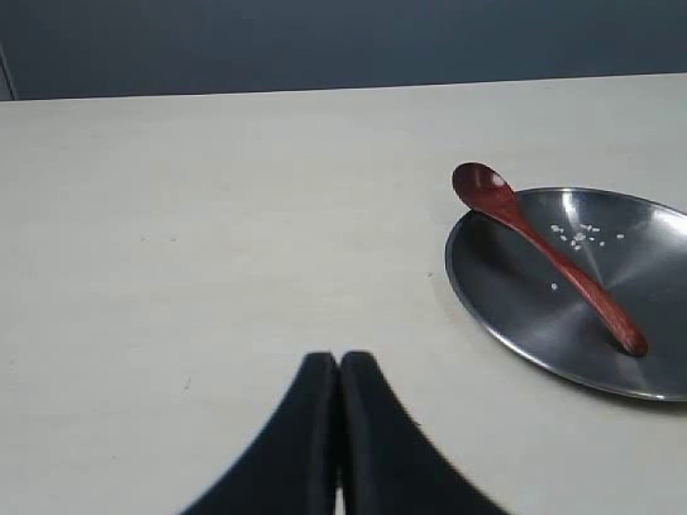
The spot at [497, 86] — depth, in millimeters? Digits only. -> 674
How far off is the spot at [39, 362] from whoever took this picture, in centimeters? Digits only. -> 34.3
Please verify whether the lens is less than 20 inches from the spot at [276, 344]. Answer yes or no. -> Yes.
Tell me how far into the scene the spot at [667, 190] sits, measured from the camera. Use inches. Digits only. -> 19.8
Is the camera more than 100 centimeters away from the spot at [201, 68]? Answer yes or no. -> No.
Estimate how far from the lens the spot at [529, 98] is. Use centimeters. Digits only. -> 65.0
